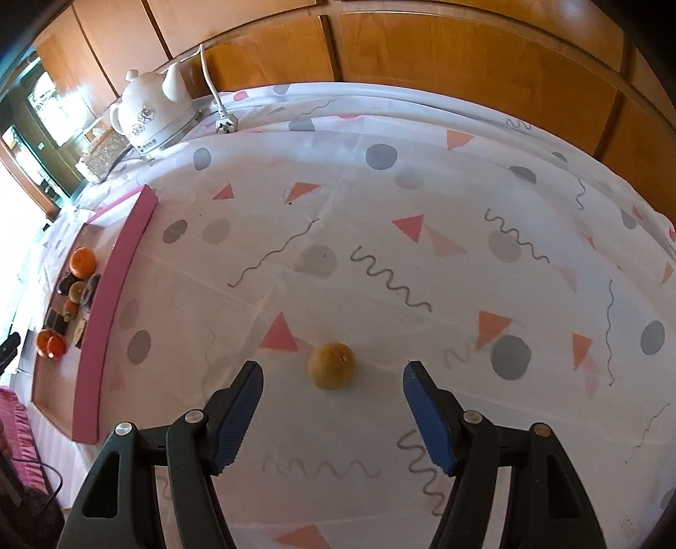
### what depth is the small yellow fruit seen at (x=332, y=361) at
(Unit: centimetres) Return JSON.
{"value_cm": 13.2}

### How much is the width of the small yellow fruit seen at (x=332, y=361), in centimetres? Return JSON.
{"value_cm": 2.4}

